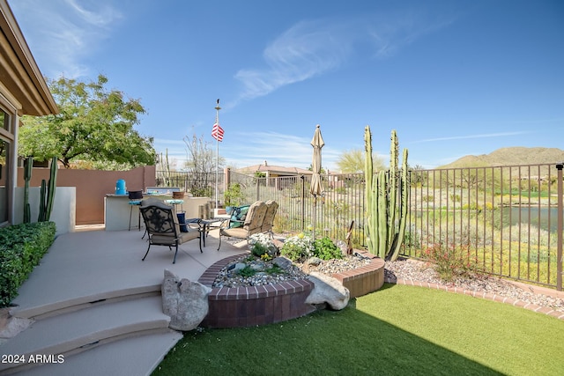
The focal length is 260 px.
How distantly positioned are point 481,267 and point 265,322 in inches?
149

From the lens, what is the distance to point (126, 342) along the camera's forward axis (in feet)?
7.88

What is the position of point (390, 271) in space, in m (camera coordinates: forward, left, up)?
(4.70, -1.95, -1.50)

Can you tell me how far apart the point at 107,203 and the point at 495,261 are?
9.32m

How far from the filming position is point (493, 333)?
280 centimetres

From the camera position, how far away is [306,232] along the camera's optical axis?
5258 mm

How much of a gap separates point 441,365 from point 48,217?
743 centimetres

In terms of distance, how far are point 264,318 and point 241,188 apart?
940cm

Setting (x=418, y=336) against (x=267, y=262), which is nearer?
(x=418, y=336)

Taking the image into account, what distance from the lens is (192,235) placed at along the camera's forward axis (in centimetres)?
473

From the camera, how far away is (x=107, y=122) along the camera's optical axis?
1331cm

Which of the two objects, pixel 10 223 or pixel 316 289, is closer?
pixel 316 289

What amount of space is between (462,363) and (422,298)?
4.76ft

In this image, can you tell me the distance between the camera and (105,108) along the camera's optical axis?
13320 millimetres

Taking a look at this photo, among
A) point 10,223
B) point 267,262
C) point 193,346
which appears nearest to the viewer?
point 193,346

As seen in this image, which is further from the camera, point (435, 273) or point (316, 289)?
point (435, 273)

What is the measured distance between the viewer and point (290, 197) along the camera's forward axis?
8359 millimetres

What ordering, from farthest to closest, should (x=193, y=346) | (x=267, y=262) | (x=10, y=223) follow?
(x=10, y=223)
(x=267, y=262)
(x=193, y=346)

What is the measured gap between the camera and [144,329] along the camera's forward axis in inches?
99.2

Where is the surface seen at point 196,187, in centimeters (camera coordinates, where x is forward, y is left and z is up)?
(1281, 418, 4)

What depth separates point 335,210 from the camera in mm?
7176

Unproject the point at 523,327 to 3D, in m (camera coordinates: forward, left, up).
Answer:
(2.94, -2.69, -1.56)

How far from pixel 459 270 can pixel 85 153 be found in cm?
1544
